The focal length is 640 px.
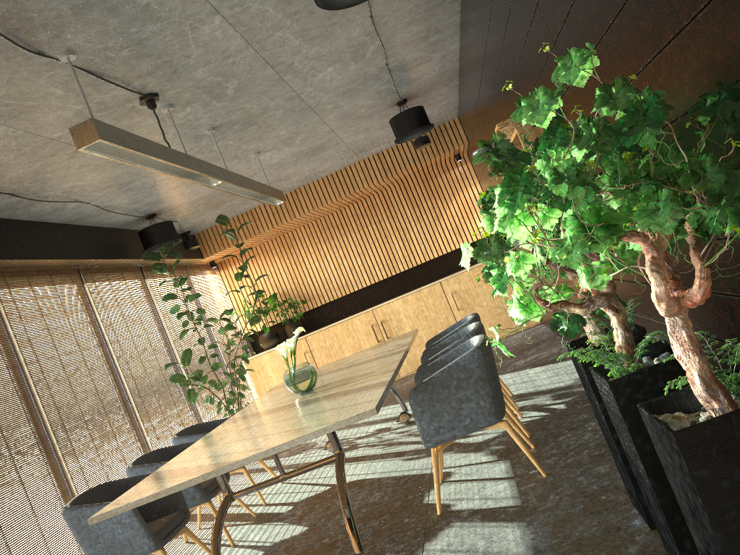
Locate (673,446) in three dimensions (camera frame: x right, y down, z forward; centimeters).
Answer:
(79, 44, 168)

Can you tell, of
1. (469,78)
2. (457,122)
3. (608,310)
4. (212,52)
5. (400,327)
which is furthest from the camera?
(400,327)

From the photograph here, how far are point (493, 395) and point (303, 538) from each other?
6.18 ft

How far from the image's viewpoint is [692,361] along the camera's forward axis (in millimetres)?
1738

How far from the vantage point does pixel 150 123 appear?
208 inches

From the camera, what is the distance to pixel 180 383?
8.56 metres

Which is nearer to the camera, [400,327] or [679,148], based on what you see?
[679,148]

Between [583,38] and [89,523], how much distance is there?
365cm

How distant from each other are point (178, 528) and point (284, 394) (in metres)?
1.66

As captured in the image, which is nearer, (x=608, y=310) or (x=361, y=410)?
(x=608, y=310)

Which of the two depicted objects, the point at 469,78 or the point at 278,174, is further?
the point at 278,174

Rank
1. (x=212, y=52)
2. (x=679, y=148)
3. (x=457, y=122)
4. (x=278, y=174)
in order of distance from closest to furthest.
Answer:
(x=679, y=148) < (x=212, y=52) < (x=278, y=174) < (x=457, y=122)

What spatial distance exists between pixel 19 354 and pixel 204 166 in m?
2.63

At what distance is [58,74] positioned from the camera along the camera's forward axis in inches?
156

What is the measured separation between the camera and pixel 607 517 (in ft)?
10.6

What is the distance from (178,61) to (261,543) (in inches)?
145

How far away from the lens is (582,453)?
166 inches

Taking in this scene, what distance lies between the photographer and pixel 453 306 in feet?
34.4

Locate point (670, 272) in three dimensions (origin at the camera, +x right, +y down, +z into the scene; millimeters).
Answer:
(824, -15, 1759)

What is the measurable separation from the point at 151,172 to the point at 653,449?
5.58 m

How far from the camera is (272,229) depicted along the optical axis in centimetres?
1034

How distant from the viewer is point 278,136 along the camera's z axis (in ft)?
23.3

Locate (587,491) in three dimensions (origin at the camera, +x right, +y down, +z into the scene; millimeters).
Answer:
(1236, 1212, 3636)
